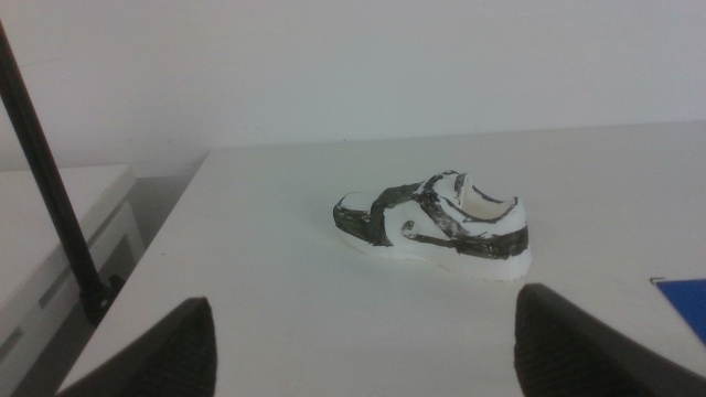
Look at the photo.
**Question:** Straight-line distance, the surface at (150, 35) to the surface at (496, 30)? Report lengths in cm.
**Answer:** distance from the surface at (150, 35) to the surface at (496, 30) is roughly 39.5 centimetres

**Question:** Taking depth into account, what's the distance between the surface at (515, 216) and the surface at (631, 289)? Report lengths in cm.
**Answer:** The surface at (631, 289) lies at a distance from the surface at (515, 216) of about 9.7 centimetres.

**Question:** Give a pixel on the shoe, and its distance along the optical axis in cm.
**Answer:** (435, 221), 38.1 centimetres

**Question:** Camera-to-thin black pole range? Report lengths in cm.
**Answer:** The image puts the thin black pole at a depth of 40.1 centimetres.

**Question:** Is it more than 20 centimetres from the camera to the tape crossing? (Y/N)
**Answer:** No tape crossing in view, so I can't say.

